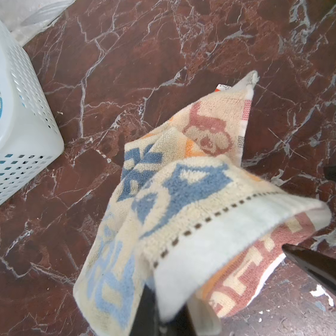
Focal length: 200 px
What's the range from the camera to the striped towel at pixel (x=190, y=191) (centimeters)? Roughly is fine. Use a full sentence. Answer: The striped towel at pixel (x=190, y=191) lies at roughly 9cm from the camera.
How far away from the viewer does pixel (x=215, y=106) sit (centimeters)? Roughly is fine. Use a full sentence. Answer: Measured from the camera, pixel (x=215, y=106) is 19cm away.
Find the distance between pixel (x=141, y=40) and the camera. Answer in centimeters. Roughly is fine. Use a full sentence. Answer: The estimated depth of pixel (x=141, y=40) from the camera is 27cm.
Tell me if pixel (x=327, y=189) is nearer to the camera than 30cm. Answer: Yes
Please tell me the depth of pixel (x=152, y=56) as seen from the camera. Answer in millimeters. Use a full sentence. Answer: In this image, the depth of pixel (x=152, y=56) is roughly 261mm.
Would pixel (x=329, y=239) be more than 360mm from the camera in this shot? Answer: No
